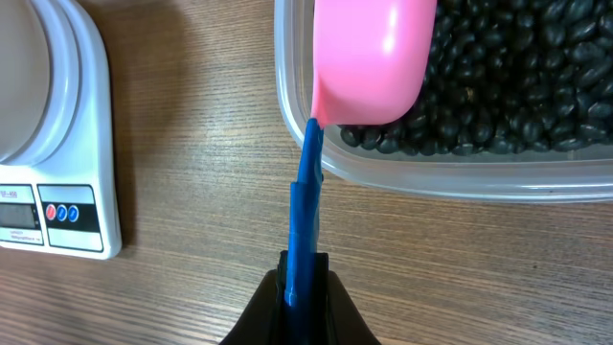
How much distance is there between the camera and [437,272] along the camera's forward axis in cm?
17.5

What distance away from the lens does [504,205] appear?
16.2 centimetres

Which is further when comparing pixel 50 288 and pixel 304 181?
pixel 50 288

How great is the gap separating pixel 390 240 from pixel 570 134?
99 mm

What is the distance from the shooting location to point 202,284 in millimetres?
232

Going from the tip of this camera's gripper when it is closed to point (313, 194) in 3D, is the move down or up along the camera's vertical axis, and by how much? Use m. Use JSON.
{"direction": "up", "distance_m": 0.029}

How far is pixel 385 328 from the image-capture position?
7.36 inches

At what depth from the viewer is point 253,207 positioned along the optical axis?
8.39 inches

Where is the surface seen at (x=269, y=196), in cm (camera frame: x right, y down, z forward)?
(-2.3, 1.7, 20.9)

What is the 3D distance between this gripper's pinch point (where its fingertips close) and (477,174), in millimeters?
69

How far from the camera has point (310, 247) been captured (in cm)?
7.9

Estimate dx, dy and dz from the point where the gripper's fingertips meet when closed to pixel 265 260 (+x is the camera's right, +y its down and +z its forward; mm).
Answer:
(-25, 25, 117)

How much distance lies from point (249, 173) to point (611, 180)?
6.95 inches

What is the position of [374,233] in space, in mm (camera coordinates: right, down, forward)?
(42, 37, 186)

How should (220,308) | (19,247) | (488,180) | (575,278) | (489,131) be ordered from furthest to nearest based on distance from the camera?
(19,247) → (220,308) → (575,278) → (489,131) → (488,180)

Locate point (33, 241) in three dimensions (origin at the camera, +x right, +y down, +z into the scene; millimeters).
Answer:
(-239, 61, 272)

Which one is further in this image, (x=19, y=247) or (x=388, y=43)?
(x=19, y=247)

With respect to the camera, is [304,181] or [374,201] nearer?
[304,181]

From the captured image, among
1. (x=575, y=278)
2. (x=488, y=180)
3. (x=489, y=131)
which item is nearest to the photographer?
(x=488, y=180)

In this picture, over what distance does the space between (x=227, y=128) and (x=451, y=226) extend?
15.5cm

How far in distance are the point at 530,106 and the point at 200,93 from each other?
0.641 feet

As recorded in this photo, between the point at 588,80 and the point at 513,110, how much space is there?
2.6 centimetres

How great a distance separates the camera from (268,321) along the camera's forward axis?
64 mm

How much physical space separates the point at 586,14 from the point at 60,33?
302 mm

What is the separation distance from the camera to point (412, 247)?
179mm

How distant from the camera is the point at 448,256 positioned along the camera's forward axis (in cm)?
17.3

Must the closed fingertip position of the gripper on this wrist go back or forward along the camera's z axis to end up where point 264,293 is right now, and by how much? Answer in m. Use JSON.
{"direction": "back", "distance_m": 0.019}
